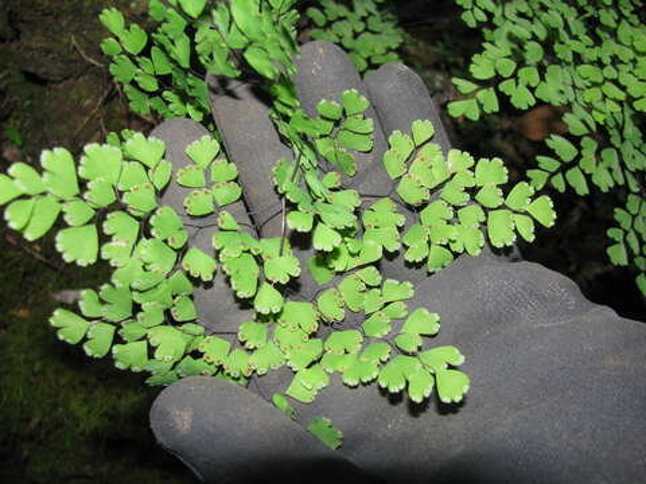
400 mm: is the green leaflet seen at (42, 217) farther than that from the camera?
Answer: no
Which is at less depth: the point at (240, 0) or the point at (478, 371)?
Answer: The point at (240, 0) is closer to the camera.
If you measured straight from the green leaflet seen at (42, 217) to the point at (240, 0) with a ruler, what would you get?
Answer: 89 mm
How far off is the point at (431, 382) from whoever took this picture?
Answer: It's roughly 226 mm from the lens.
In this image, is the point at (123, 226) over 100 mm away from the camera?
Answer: yes
